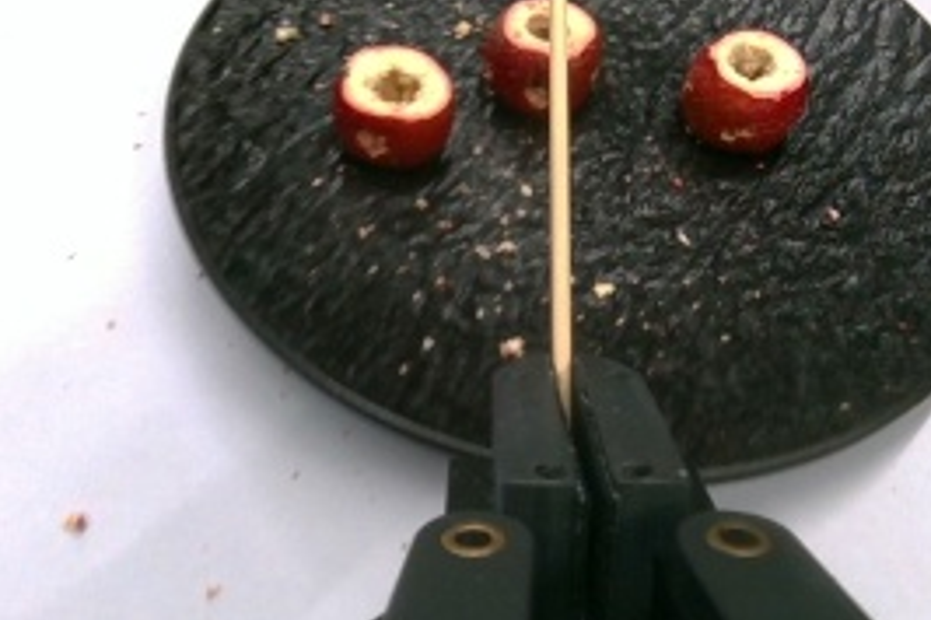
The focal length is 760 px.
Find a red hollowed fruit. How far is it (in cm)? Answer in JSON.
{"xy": [393, 92], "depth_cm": 18.9}
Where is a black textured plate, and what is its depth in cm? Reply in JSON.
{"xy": [789, 274], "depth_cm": 18.1}
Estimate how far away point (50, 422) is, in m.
0.164
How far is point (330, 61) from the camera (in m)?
0.204
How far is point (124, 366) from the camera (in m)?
0.171
